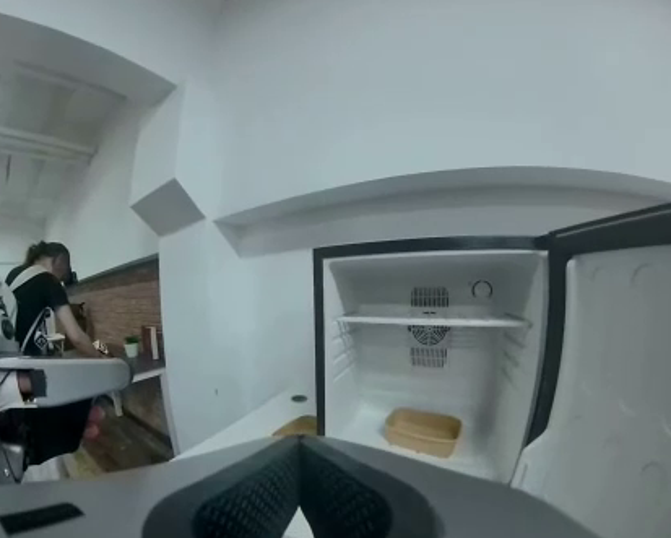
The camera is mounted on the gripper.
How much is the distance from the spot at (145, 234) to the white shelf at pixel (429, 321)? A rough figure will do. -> Approximately 64 inches.
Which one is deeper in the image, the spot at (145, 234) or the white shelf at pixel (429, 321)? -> The spot at (145, 234).
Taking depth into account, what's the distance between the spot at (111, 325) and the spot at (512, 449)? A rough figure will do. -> Approximately 114 inches.
